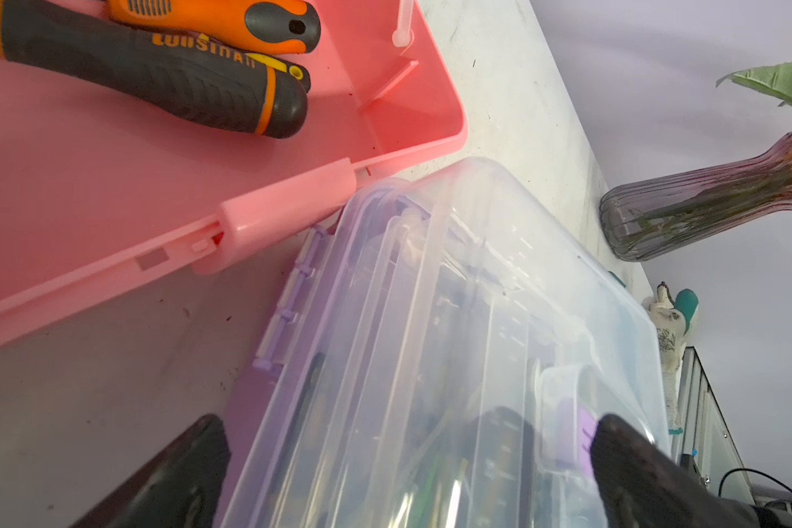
Which side of the fingers is the pink toolbox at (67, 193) on, and how far over? -> left 13.3 centimetres
In the tool frame, what's the up-or-down component of the offset to the pink toolbox from the tool axis? -> up 3.6 centimetres
What depth does the camera see the pink toolbox at? -> 14.0 centimetres
